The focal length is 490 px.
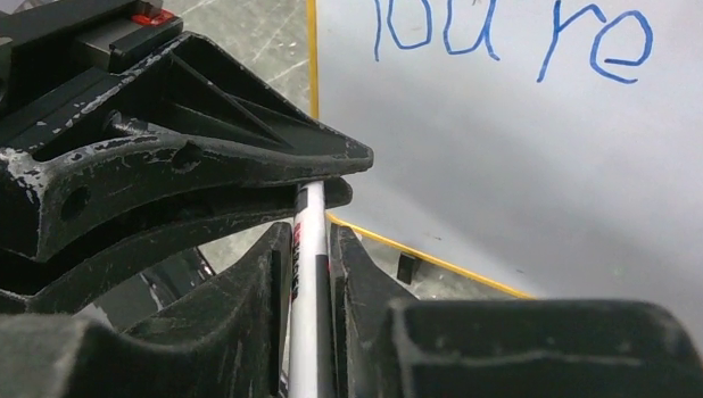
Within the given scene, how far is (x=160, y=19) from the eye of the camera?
0.152 meters

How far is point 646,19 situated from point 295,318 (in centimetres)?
21.4

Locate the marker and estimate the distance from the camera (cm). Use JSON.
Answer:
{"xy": [308, 321], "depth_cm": 11.2}

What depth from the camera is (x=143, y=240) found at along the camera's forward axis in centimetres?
13.2

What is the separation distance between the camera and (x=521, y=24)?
0.253 metres

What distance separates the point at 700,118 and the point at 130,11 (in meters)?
0.257

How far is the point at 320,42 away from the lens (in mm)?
320

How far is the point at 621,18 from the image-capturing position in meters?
0.229

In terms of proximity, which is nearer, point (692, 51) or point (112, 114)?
point (112, 114)

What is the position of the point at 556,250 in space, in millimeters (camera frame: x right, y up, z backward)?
(139, -35, -342)

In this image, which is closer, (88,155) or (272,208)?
(88,155)

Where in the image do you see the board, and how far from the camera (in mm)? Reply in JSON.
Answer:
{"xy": [545, 127], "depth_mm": 285}

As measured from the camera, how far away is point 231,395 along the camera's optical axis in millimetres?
63

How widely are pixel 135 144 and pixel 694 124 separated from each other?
257mm

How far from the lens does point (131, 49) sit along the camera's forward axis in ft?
0.422

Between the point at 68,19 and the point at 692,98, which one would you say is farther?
the point at 692,98

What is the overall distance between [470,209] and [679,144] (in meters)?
0.135

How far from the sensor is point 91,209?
0.105 m

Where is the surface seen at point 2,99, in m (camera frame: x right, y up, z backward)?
(-0.070, 0.020, -0.094)
